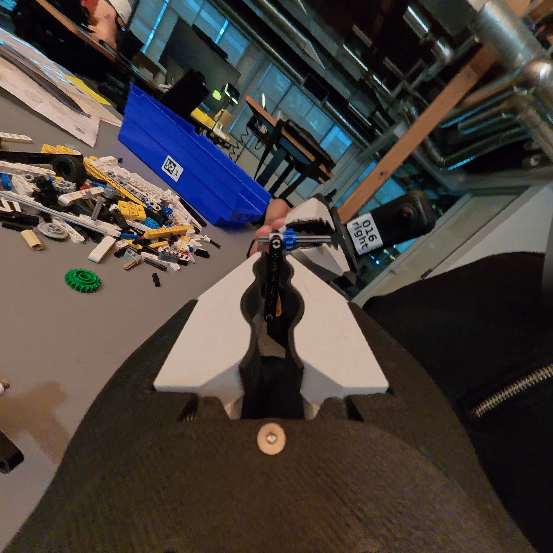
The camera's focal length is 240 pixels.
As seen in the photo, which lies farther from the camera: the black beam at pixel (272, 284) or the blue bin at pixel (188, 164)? The blue bin is further.
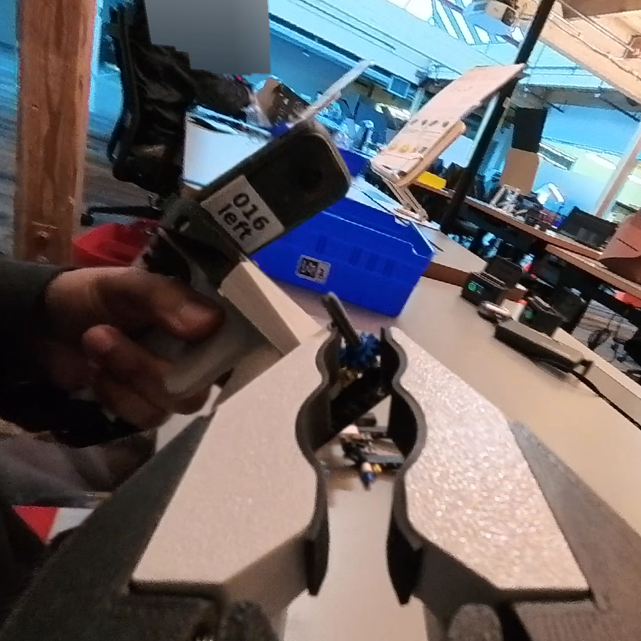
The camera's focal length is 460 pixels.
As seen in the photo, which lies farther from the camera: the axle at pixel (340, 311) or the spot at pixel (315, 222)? The spot at pixel (315, 222) is further.
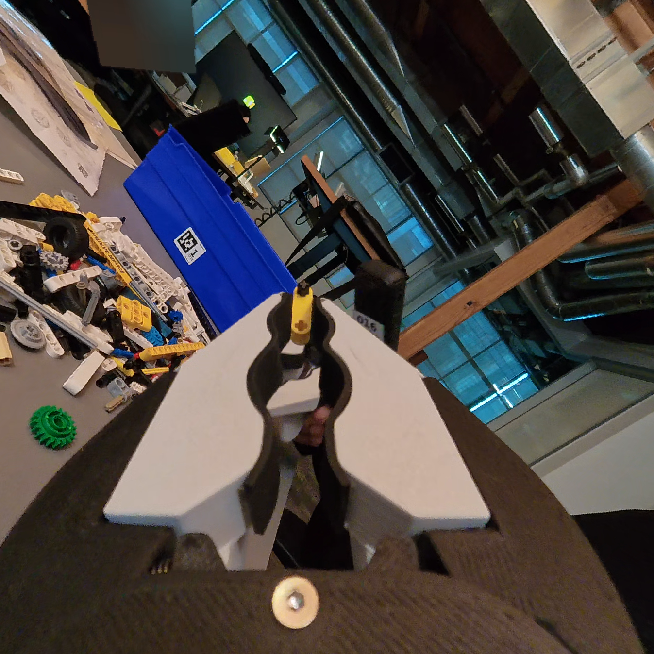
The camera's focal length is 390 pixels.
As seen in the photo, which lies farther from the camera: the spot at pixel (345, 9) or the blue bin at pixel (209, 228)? The spot at pixel (345, 9) is further.
